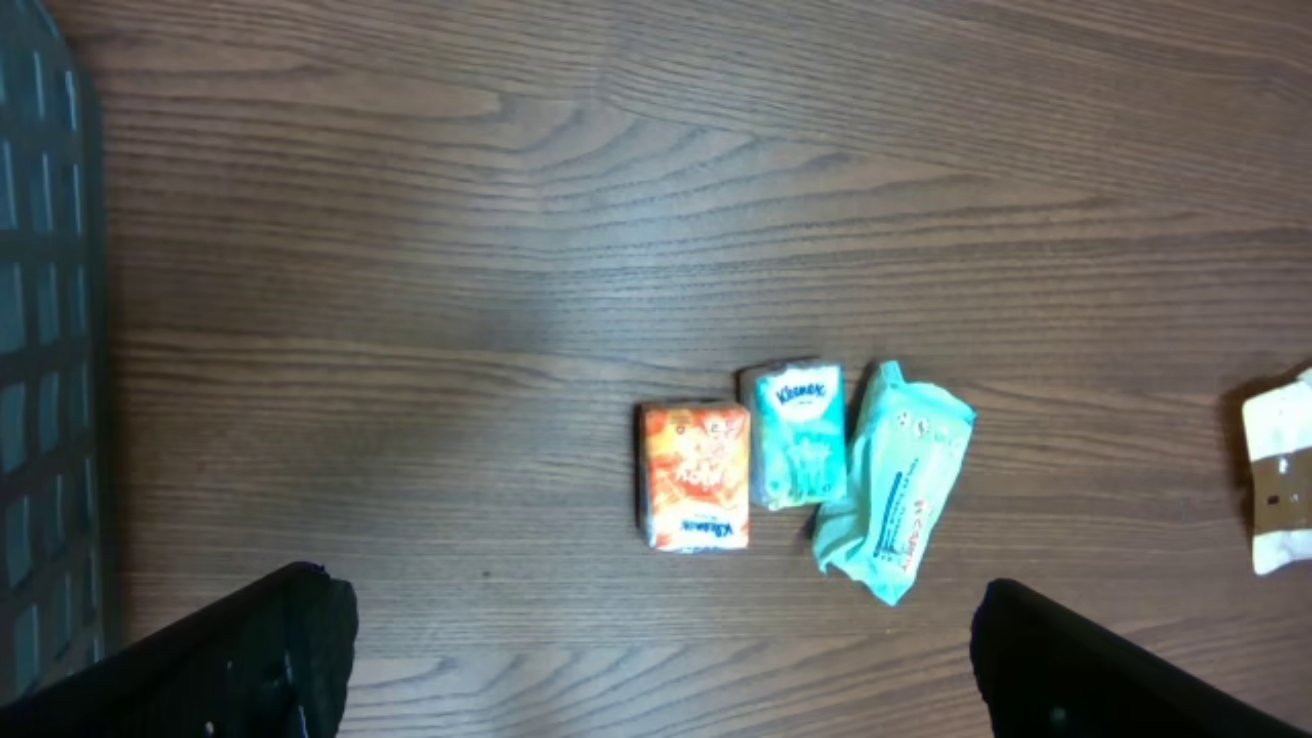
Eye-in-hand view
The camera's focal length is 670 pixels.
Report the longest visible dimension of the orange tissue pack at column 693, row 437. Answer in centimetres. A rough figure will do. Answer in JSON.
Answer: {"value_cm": 8}
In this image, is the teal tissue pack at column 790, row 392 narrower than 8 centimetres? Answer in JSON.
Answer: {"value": true}
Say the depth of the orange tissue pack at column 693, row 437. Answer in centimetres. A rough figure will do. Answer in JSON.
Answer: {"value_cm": 33}
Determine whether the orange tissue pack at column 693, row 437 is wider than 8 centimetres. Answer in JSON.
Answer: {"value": false}
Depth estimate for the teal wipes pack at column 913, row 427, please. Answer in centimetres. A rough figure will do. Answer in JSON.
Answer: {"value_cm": 37}
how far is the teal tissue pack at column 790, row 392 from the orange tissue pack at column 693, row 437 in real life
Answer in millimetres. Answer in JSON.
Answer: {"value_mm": 56}
